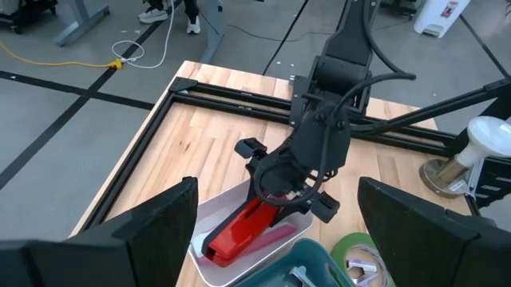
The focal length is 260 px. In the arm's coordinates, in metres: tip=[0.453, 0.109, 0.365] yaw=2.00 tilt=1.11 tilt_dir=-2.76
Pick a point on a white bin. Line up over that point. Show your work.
White bin: pixel (209, 214)
Going straight down, the gripper lands: below the image
Gap right in the image: about -0.064 m
Gap up in the image: about 0.168 m
Image right, in the arm's axes = (cos(yaw), sin(yaw)) = (cos(2.00), sin(2.00)) = (-0.416, 0.909)
Image up, in the arm's axes = (-sin(yaw), cos(yaw)) = (-0.909, -0.416)
Move = gap right * image right + gap up * image up = -0.064 * (-0.416, 0.909) + 0.168 * (-0.909, -0.416) = (-0.126, -0.128) m
New position = tip + move = (0.453, 0.109) + (-0.126, -0.128) = (0.327, -0.019) m
Length of the move = sqrt((-0.126)^2 + (-0.128)^2) = 0.180 m
Lined up before moving (within 0.02 m)? 0.180 >= 0.02, so no
